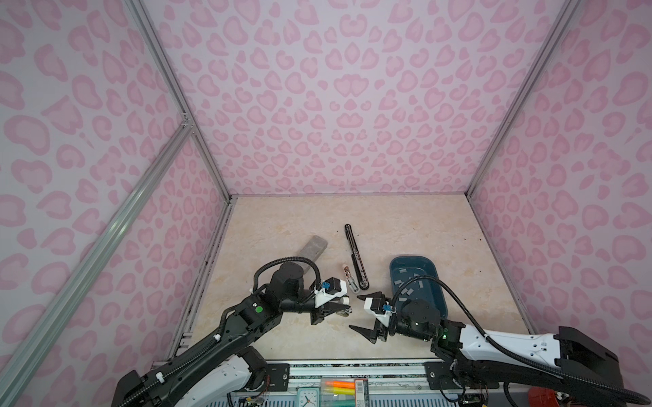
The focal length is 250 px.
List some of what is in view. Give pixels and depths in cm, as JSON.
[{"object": "black long stapler", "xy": [360, 269], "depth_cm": 94.8}, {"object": "aluminium base rail", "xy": [390, 383], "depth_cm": 74.0}]
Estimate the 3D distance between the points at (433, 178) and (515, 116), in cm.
38.5
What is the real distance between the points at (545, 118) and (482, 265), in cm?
55.3
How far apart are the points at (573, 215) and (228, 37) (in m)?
1.166
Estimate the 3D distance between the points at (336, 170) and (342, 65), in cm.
43.3
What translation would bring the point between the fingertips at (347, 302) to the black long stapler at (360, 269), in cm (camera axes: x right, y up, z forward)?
6.0, 3.4, 25.8
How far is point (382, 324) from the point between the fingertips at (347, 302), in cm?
10.5
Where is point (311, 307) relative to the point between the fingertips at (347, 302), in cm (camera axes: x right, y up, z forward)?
-9.2, 1.1, -6.6
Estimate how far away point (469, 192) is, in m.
1.245
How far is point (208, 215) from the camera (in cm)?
112.1
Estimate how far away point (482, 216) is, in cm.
119.5
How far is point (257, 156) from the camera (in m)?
1.108
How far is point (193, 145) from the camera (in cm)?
100.1
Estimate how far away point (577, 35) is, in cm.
71.5
